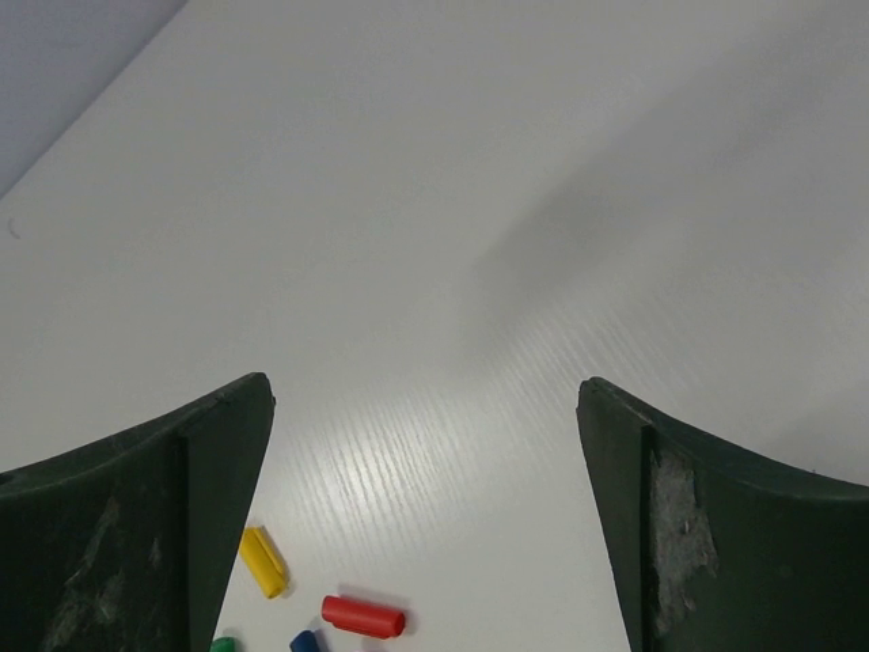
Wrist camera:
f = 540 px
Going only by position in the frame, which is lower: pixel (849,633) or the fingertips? Pixel (849,633).
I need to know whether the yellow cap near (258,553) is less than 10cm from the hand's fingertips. Nope.
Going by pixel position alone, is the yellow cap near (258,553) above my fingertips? Nope.
